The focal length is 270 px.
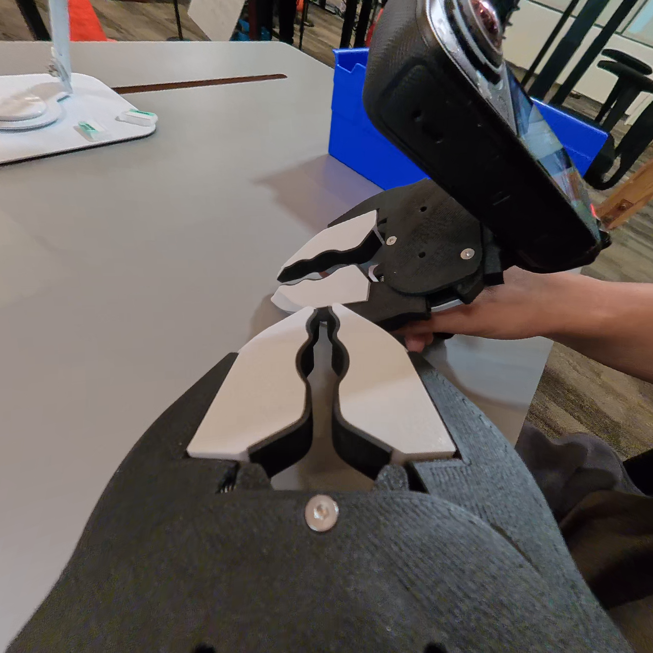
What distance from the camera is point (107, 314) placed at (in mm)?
189

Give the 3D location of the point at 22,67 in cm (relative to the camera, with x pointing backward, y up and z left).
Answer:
(-34.1, 32.3, 37.8)

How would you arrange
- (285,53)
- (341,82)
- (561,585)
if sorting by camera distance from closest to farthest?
(561,585), (341,82), (285,53)

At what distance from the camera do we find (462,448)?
0.065 meters

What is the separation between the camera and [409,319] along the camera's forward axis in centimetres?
13.9

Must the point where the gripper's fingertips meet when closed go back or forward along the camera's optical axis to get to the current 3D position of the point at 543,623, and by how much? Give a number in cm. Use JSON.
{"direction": "back", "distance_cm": 10.7}

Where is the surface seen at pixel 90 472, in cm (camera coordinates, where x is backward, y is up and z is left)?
(-14.1, -7.5, 12.1)

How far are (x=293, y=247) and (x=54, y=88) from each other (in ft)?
1.140

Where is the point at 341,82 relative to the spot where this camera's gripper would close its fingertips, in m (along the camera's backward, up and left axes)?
(-0.162, 0.265, -0.018)

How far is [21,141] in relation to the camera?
0.261 metres

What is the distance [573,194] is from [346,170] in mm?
319

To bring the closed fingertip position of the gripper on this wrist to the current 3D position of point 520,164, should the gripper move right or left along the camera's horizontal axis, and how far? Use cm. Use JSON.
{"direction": "right", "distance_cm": 5.9}

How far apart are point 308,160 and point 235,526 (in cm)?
40.4

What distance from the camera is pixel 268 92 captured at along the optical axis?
0.457 m

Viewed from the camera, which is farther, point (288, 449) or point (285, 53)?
point (285, 53)

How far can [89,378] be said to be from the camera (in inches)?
6.49

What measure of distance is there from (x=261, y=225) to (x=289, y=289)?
11.6 centimetres

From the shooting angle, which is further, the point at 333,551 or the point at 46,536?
the point at 46,536

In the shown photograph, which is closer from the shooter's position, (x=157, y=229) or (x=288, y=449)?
(x=288, y=449)

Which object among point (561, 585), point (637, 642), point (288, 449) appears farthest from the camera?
point (637, 642)

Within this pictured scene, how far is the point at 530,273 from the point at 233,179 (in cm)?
29.8

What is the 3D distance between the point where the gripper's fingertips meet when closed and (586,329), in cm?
16.5

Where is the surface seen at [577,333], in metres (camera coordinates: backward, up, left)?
(-0.172, -0.004, -0.158)

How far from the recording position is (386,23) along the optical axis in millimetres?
73

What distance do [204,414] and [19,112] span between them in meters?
0.412

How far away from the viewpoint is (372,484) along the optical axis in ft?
0.539

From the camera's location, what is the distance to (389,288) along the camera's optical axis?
5.72 inches
